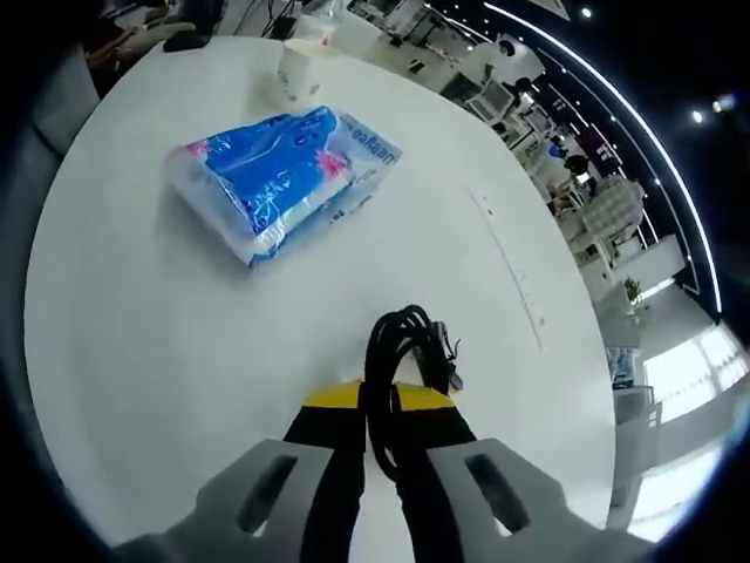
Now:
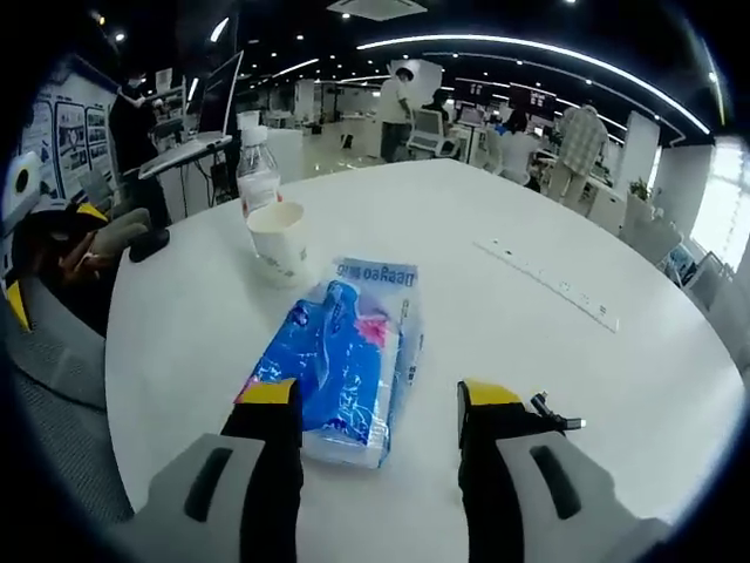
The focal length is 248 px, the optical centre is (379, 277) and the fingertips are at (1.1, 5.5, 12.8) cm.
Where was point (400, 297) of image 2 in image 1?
[370, 165]
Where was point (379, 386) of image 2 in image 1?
[301, 200]
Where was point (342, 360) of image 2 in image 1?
[285, 163]
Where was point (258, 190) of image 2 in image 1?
[311, 28]
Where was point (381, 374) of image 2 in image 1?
[310, 194]
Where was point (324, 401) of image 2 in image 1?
[246, 176]
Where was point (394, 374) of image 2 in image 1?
[322, 204]
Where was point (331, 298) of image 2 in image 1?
[312, 114]
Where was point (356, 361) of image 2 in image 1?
[296, 171]
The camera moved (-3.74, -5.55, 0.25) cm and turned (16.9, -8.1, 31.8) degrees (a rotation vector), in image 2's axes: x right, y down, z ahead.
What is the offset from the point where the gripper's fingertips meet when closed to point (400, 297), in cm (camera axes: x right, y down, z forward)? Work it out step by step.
Match in image 1: (370, 165)
Lens distortion: too large to triangulate
Depth by eye ≈ 27.0 cm
Right of the camera = (x − centre x) × depth ÷ focal length = (400 − 379) × 27.0 ÷ 248 = 2.3 cm
Down from the camera = (y − centre y) × depth ÷ focal length = (297 − 277) × 27.0 ÷ 248 = 2.2 cm
From the fingertips = (right, down, depth) − fingertips = (2.3, 2.2, 27.0) − (1.1, 5.5, 12.8) = (1.2, -3.3, 14.2) cm
Between the fingers? no
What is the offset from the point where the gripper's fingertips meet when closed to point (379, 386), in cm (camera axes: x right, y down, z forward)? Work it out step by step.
Match in image 1: (301, 200)
Lens distortion: too large to triangulate
Depth by eye ≈ 17.1 cm
Right of the camera ≈ 0.0 cm
Down from the camera ≈ 8.0 cm
From the fingertips = (right, down, depth) − fingertips = (0.0, 8.0, 17.1) − (1.1, 5.5, 12.8) = (-1.1, 2.5, 4.3) cm
Between the fingers? no
